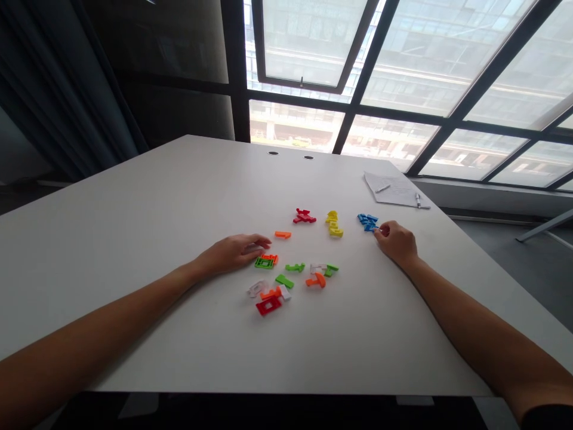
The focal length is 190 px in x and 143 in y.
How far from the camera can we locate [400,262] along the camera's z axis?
0.398 metres

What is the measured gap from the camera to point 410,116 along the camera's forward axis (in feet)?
4.454

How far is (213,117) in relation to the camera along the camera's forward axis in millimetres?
1603

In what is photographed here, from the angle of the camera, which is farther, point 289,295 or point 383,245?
point 383,245

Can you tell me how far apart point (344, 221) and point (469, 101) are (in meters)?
1.842

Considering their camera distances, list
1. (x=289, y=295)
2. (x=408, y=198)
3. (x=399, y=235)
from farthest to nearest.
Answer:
(x=408, y=198), (x=399, y=235), (x=289, y=295)

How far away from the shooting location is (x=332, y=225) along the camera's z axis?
52.7 centimetres

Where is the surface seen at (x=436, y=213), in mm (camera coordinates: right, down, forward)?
(559, -8, 653)

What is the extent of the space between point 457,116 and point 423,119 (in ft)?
0.949

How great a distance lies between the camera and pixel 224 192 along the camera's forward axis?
0.655 m

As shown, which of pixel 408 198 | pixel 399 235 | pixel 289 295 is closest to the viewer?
pixel 289 295

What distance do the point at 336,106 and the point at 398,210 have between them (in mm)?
1218

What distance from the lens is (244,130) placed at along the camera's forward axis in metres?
1.584

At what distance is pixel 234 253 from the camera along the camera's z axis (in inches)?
14.63

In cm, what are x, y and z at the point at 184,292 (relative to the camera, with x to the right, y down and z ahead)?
(-16.9, 17.3, 32.7)

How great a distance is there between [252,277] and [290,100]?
5.112ft

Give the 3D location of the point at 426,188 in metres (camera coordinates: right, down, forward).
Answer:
(1.435, -0.355, 1.802)

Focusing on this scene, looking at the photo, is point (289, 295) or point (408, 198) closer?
point (289, 295)

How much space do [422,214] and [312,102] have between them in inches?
51.49

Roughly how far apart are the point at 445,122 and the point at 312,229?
183.6 centimetres

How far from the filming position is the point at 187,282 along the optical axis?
1.088 feet

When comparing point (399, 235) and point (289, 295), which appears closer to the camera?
point (289, 295)

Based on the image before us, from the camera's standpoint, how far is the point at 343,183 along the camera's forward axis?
791 mm
